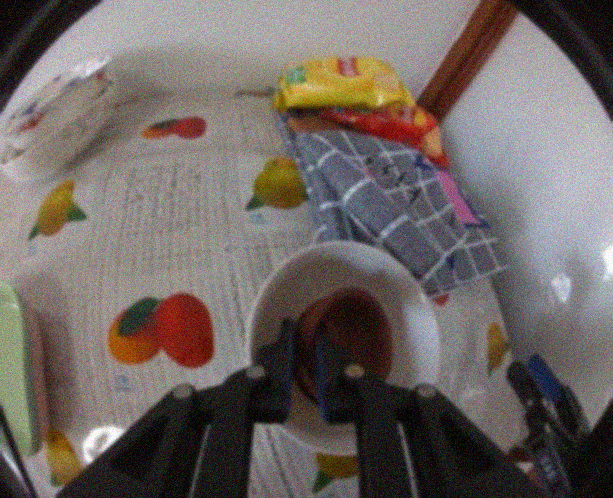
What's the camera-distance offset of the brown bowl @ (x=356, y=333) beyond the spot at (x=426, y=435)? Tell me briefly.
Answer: Roughly 92 millimeters.
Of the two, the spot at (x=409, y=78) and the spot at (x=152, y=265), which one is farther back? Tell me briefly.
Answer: The spot at (x=409, y=78) is farther.
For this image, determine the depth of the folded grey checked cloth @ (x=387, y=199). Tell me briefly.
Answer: Roughly 167 millimeters.
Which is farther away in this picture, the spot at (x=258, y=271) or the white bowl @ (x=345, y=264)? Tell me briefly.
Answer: The spot at (x=258, y=271) is the farther one.
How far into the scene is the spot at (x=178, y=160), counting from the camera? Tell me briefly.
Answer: Estimated at 199 millimeters.
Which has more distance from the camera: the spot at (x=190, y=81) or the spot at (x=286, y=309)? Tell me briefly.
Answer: The spot at (x=190, y=81) is further.
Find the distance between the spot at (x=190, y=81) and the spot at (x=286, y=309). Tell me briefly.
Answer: That's roughly 384 millimeters.
